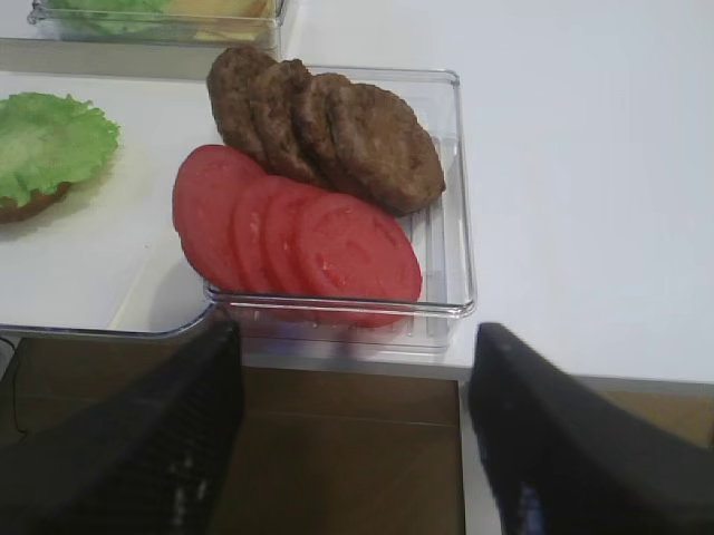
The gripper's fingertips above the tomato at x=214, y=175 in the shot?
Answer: nope
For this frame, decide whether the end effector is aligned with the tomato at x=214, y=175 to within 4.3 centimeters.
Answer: nope
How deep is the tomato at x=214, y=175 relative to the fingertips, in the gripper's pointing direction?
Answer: around 17.1 centimeters
